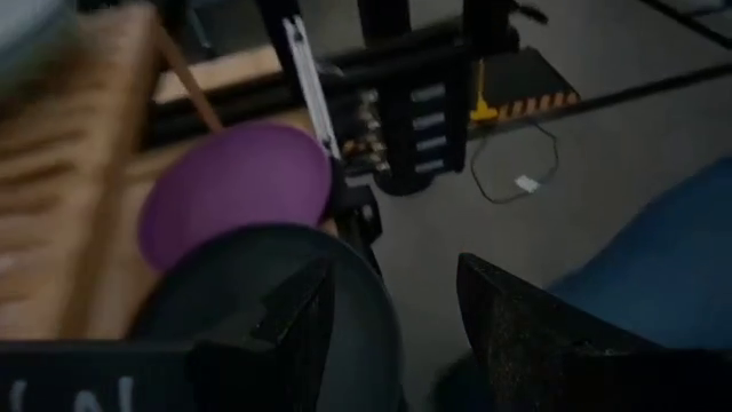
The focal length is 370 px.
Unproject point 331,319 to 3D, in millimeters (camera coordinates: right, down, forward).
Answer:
(-10, 29, 97)

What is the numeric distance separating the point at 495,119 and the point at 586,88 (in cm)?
42.3

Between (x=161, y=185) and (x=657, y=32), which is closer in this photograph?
(x=161, y=185)

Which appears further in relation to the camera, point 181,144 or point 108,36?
point 181,144

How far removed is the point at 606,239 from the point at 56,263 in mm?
1349

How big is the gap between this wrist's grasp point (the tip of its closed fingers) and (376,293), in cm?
15.4

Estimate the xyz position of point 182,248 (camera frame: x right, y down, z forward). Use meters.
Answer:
(-0.181, 0.038, 0.358)

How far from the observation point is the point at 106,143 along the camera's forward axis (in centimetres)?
20.3

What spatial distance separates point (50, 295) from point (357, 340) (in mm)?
176

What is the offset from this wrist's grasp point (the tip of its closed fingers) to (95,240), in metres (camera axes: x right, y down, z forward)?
(-0.139, -0.004, 0.064)

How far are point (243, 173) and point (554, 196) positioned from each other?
119.6 centimetres

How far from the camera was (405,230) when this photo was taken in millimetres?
1318

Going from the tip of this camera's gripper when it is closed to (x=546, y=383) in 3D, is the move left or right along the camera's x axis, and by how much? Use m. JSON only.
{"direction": "right", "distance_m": 0.021}

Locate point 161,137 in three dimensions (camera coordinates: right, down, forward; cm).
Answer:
(-27.4, -9.5, 48.7)

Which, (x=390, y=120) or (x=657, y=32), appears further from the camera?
(x=657, y=32)

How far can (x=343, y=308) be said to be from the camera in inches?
10.62

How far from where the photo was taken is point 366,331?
261mm

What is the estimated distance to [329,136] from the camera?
0.405m

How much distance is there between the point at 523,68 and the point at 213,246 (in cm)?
184.4

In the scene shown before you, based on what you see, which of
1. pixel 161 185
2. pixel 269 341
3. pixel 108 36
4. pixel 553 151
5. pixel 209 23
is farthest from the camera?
pixel 209 23

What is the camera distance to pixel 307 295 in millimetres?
76

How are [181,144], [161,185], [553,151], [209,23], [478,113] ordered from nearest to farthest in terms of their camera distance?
[161,185], [181,144], [553,151], [478,113], [209,23]

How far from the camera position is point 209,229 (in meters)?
0.369

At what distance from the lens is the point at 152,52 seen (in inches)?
12.03

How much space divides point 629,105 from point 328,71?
5.134 feet

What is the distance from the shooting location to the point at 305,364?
72 mm

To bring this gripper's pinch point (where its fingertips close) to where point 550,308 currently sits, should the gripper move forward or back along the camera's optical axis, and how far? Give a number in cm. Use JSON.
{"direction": "back", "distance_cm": 3.8}
